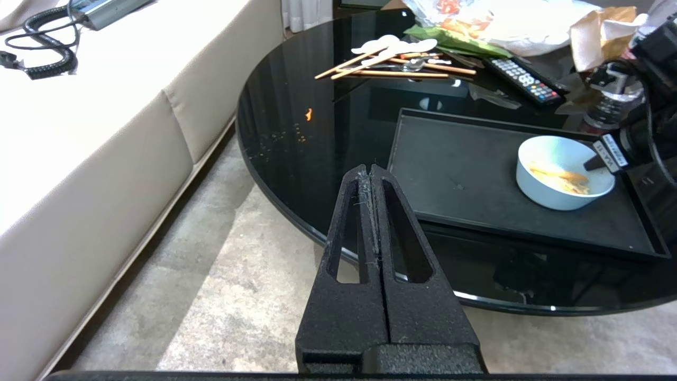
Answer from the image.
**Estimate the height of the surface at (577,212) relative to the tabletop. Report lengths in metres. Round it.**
Its height is 0.00 m.

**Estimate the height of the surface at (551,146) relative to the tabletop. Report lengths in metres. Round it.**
It's 0.04 m up.

